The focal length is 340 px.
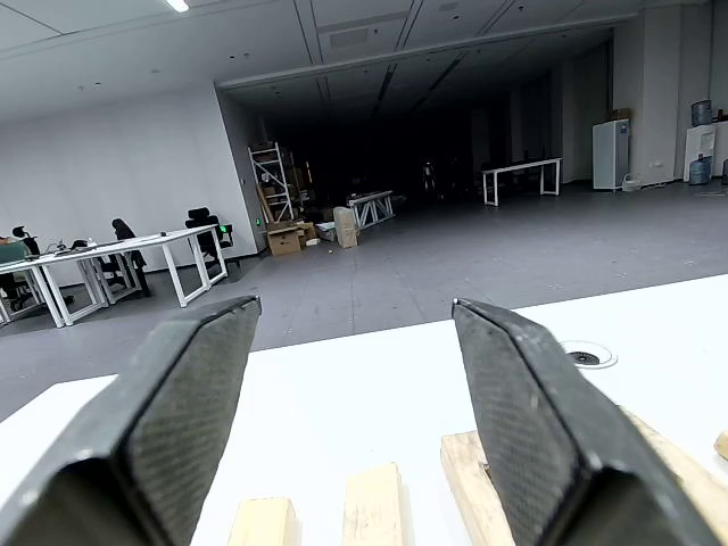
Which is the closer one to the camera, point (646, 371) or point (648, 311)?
point (646, 371)

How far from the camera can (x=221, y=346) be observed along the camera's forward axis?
0.08 m

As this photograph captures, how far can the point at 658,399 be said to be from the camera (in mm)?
283

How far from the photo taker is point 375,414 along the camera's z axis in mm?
323

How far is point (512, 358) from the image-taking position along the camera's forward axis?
65mm

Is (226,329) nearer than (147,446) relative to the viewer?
No

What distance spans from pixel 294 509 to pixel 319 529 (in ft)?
0.07

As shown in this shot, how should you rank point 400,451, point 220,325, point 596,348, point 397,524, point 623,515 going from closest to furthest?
point 623,515, point 220,325, point 397,524, point 400,451, point 596,348

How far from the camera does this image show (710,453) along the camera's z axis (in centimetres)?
22.9

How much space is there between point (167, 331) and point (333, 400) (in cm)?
30.3

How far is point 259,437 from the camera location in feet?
1.05

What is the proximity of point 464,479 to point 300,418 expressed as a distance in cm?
17.5

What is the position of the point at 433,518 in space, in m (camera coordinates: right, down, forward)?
(0.044, 0.144, 0.220)

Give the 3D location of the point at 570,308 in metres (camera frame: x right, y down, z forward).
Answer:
(0.273, 0.023, 0.457)

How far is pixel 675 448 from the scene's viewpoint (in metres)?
0.21

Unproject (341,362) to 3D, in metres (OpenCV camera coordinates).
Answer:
(-0.028, 0.088, 0.424)

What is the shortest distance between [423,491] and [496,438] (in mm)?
199

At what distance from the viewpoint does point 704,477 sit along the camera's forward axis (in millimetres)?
188

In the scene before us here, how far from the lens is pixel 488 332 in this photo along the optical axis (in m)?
0.07

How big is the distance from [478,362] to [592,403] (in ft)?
0.09

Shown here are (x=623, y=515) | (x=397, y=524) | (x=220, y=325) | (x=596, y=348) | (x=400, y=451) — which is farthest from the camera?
(x=596, y=348)

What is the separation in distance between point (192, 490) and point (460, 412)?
0.28 meters

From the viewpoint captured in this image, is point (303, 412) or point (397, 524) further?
point (303, 412)
